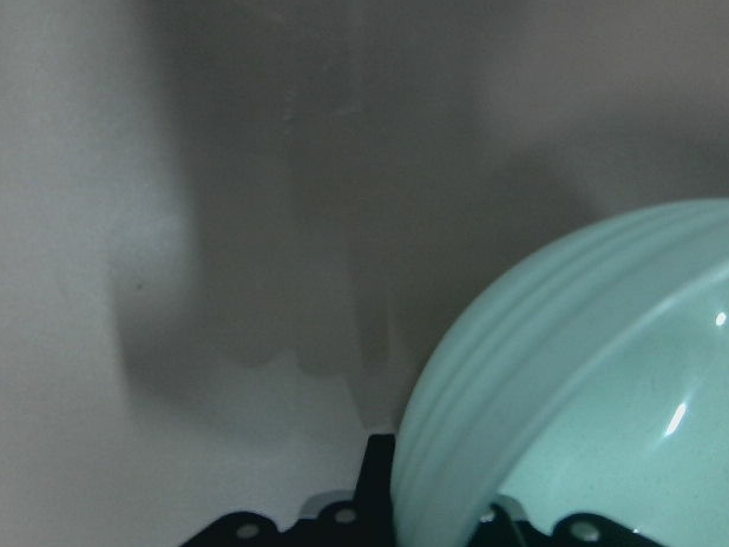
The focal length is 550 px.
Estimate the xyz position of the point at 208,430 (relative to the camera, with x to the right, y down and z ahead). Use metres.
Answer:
(-0.044, 0.045, 0.155)

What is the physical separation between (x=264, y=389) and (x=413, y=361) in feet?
0.142

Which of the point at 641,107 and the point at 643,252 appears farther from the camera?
the point at 641,107

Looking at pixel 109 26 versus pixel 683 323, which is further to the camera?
pixel 683 323

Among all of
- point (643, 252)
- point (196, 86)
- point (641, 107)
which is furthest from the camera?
point (641, 107)

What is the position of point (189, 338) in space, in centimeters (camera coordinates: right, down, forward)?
(-4.7, 1.7, 14.5)

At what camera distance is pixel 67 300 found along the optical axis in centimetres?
13.6

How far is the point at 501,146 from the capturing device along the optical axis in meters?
0.145

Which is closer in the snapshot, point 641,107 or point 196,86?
point 196,86

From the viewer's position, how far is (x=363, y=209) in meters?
0.143

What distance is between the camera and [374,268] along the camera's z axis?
149mm

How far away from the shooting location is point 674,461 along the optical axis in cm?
16.3

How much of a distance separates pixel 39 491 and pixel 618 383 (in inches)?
6.56

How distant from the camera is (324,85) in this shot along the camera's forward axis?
0.430 feet

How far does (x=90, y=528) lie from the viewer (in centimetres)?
15.8

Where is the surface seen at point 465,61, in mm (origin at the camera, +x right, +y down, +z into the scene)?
(25, -53, 136)

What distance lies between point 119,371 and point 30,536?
0.195ft

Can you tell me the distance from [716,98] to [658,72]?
21mm

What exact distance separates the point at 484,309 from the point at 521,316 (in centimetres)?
1.7

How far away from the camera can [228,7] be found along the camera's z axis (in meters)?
0.122

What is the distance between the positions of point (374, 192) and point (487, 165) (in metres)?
0.031

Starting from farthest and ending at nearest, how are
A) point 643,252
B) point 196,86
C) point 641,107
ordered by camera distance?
point 641,107
point 196,86
point 643,252

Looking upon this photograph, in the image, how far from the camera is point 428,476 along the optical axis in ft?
0.348
